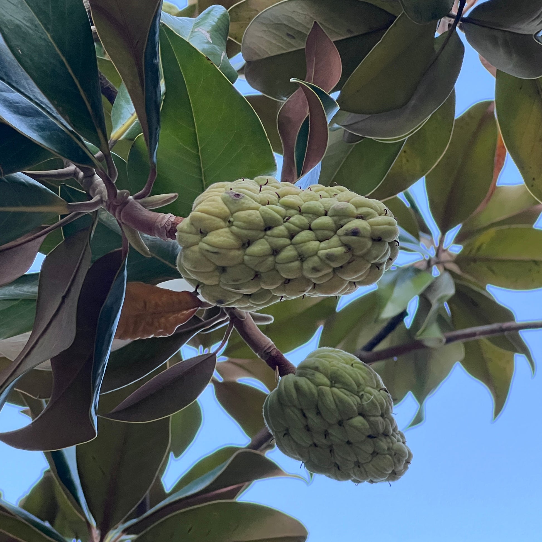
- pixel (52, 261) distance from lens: 43.1 centimetres.
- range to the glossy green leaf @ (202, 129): 45.0 centimetres.
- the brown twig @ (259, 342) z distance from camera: 48.4 centimetres.
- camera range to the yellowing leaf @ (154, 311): 44.9 centimetres.
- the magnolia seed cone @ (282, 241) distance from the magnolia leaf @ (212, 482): 21.5 centimetres.
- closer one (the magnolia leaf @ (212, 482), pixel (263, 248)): Pixel (263, 248).
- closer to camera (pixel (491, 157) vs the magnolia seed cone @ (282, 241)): The magnolia seed cone @ (282, 241).
